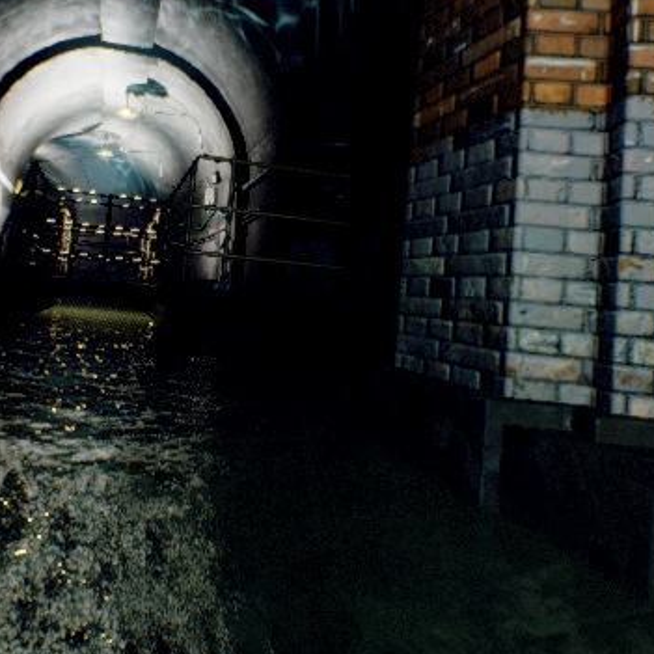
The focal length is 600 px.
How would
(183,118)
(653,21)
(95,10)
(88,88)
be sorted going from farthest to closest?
1. (183,118)
2. (88,88)
3. (95,10)
4. (653,21)

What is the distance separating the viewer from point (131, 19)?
7882 mm

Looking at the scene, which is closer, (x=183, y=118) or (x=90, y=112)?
(x=183, y=118)

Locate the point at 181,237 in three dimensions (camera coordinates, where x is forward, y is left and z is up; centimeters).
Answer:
(1564, 403, 248)

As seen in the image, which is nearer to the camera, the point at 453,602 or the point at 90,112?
the point at 453,602

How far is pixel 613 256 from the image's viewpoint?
226 centimetres

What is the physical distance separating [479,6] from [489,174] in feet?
2.57

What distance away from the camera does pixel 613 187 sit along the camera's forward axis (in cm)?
227

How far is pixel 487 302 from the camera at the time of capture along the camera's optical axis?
2487 millimetres

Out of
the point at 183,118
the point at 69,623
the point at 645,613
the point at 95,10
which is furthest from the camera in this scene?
the point at 183,118

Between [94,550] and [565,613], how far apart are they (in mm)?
1348

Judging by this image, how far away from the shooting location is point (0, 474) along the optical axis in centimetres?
248

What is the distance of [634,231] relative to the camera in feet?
7.29

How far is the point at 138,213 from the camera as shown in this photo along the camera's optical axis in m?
17.2

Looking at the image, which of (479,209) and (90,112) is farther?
(90,112)

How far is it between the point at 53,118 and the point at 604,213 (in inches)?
492

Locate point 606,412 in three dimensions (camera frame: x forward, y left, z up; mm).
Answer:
(2252, -911, -264)

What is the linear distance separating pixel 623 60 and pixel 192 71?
8394 millimetres

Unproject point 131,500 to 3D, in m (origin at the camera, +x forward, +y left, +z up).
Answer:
(2.42, 0.81, -0.69)

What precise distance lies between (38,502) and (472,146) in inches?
90.0

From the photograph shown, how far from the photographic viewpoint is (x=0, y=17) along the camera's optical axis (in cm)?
676

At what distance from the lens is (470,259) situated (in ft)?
8.51

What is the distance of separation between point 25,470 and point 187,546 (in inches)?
39.1
